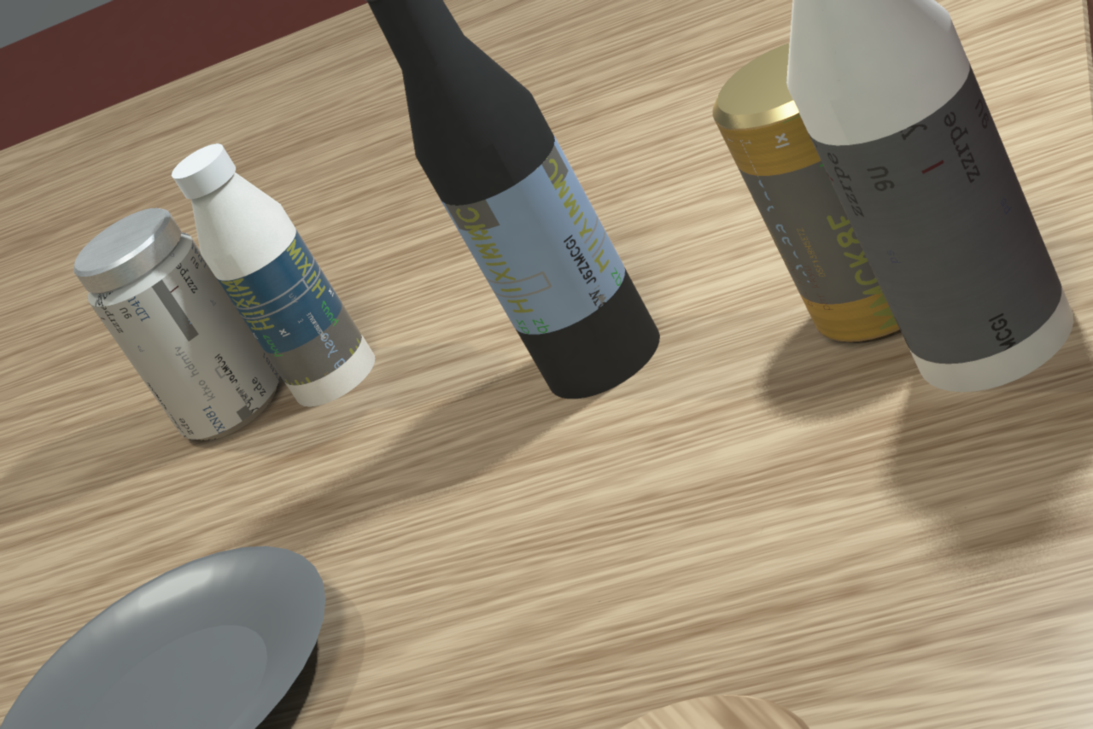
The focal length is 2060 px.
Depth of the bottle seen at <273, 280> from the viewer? The z-distance from the camera to the bottle seen at <273, 280> is 1.060 m.
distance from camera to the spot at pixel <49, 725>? The picture puts the spot at pixel <49, 725> at a depth of 0.940 m.
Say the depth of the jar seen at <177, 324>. Looking through the camera, the jar seen at <177, 324> is about 1.082 m away.
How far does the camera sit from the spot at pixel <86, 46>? Seen from the camera, the spot at pixel <86, 46> lies at a depth of 5.499 m.
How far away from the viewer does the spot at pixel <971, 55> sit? The distance from the camera to the spot at pixel <971, 55> is 1.077 m.
